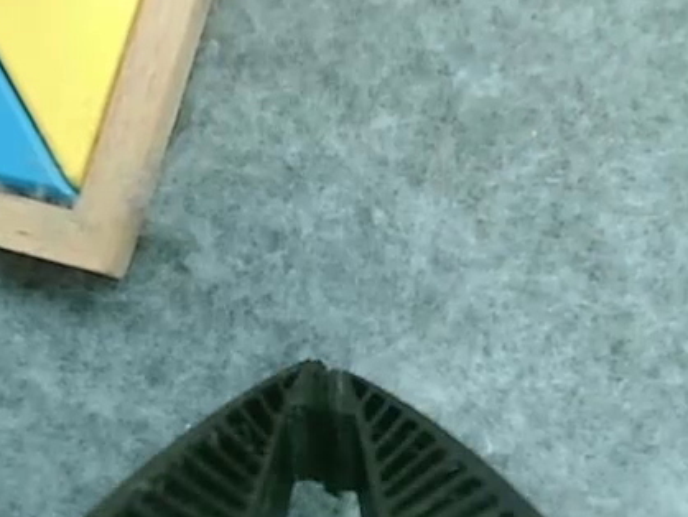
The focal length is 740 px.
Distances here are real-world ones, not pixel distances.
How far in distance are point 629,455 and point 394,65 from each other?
85 mm

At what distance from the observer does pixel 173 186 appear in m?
0.140

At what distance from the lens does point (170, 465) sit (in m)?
0.099

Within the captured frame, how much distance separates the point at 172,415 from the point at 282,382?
0.089 ft

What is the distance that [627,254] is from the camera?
139mm

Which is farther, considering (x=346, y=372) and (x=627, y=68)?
(x=627, y=68)

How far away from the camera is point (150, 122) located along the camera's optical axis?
0.441 ft

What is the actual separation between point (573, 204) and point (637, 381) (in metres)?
0.035

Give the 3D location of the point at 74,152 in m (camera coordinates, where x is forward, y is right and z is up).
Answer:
(0.132, -0.047, 0.019)

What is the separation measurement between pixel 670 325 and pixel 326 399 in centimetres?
6.8

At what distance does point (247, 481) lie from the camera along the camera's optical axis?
0.323ft

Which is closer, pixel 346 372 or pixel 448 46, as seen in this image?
pixel 346 372

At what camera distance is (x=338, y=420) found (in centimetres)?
11.3

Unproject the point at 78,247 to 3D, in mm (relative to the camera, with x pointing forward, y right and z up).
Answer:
(131, -46, 2)

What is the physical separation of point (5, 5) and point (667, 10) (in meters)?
0.125

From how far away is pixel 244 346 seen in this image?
13.6cm

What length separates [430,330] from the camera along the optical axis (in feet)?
0.450

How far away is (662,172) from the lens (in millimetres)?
141

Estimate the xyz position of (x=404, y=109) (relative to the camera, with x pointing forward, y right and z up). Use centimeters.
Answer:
(14.2, 1.2, 2.9)
